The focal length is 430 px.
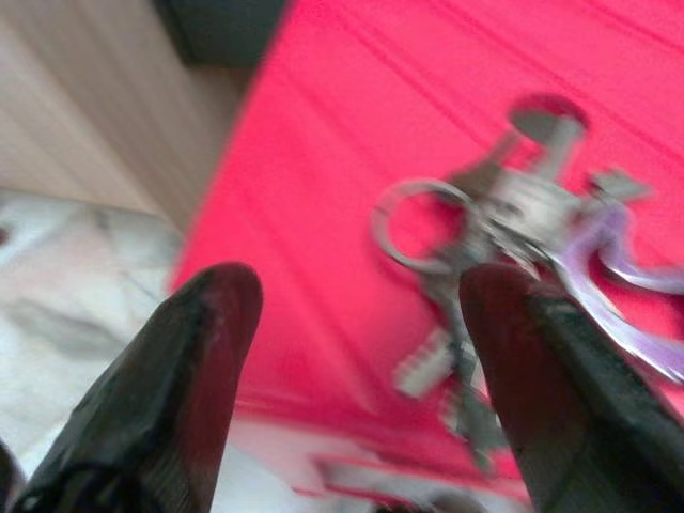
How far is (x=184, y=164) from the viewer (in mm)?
559

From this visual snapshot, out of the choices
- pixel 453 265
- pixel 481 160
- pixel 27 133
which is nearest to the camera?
pixel 453 265

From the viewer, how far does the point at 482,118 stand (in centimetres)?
16.5

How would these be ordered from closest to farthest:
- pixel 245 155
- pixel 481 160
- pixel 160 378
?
pixel 160 378 < pixel 481 160 < pixel 245 155

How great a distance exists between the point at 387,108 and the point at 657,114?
9.8 cm

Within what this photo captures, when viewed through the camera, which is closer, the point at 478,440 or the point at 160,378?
the point at 160,378

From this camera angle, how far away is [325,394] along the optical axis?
123 millimetres

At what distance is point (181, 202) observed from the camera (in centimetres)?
57.8

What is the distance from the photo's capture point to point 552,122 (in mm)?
159

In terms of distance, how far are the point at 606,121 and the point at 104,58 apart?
0.443 m

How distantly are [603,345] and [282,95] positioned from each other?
16.6cm

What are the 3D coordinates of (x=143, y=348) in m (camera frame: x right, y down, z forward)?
(-0.029, 0.015, 0.064)

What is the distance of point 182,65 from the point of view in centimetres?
51.7

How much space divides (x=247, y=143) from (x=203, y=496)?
140 millimetres

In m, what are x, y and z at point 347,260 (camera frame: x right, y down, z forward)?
(0.003, 0.003, 0.142)

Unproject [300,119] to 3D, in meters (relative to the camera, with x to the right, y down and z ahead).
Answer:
(-0.016, -0.055, 0.182)

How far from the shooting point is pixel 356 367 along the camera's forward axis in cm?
12.5

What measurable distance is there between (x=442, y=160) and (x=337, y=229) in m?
0.047

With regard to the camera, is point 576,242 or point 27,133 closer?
point 576,242

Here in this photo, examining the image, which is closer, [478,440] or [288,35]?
[478,440]

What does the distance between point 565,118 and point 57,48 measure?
41.6cm

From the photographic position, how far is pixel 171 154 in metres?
0.535

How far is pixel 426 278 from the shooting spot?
13.3 cm
